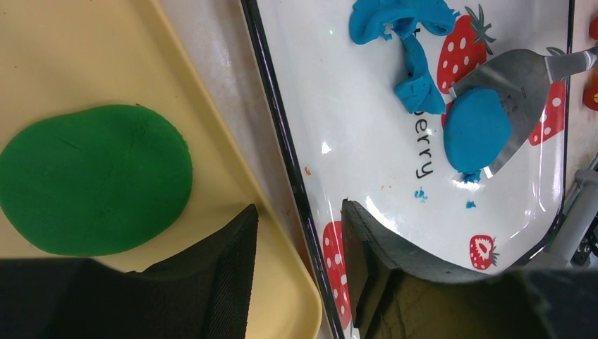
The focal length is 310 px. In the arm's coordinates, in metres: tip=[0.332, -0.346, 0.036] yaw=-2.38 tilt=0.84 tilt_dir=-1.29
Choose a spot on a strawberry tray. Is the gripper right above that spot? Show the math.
Strawberry tray: at (364, 148)
Going straight down, the gripper lands at: (296, 205)
Gap right in the image ≈ 0.049 m
Gap up in the image ≈ 0.027 m
Image right, in the arm's axes = (cos(yaw), sin(yaw)) = (cos(-2.38), sin(-2.38)) = (-0.724, -0.690)
Image up, in the arm's axes = (-sin(yaw), cos(yaw)) = (0.690, -0.724)
Move = gap right * image right + gap up * image up = 0.049 * (-0.724, -0.690) + 0.027 * (0.690, -0.724) = (-0.017, -0.053) m
New position = tip + move = (0.332, -0.346) + (-0.017, -0.053) = (0.315, -0.399) m
Distance to move = sqrt((-0.017)^2 + (-0.053)^2) = 0.056 m
Lined up (within 0.02 m)? 0.056 >= 0.02, so no
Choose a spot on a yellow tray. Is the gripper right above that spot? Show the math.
Yellow tray: at (92, 53)
Going straight down, the gripper lands at: (296, 205)
Gap right in the image ≈ -0.083 m
Gap up in the image ≈ 0.067 m
Image right, in the arm's axes = (cos(yaw), sin(yaw)) = (cos(-2.38), sin(-2.38)) = (-0.724, -0.690)
Image up, in the arm's axes = (-sin(yaw), cos(yaw)) = (0.690, -0.724)
Move = gap right * image right + gap up * image up = -0.083 * (-0.724, -0.690) + 0.067 * (0.690, -0.724) = (0.106, 0.009) m
New position = tip + move = (0.332, -0.346) + (0.106, 0.009) = (0.438, -0.337) m
Distance to move = sqrt(0.106^2 + 0.009^2) = 0.106 m
Lined up (within 0.02 m)? 0.106 >= 0.02, so no
